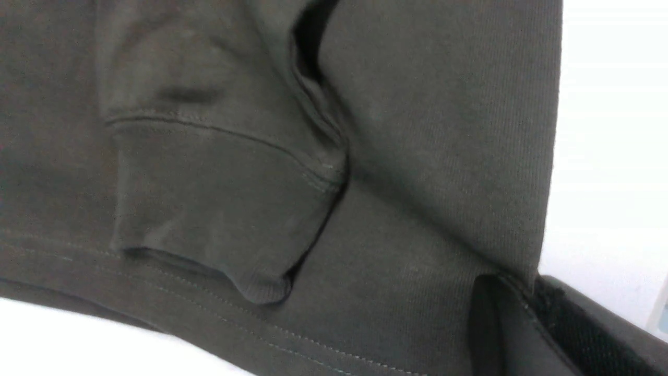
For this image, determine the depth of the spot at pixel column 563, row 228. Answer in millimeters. 202 mm
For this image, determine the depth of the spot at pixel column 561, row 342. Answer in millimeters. 92 mm
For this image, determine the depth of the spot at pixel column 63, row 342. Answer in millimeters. 213 mm
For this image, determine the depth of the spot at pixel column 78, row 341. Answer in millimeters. 213 mm
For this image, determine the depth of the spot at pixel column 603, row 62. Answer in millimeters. 193 mm
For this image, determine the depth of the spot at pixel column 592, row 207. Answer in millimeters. 200 mm
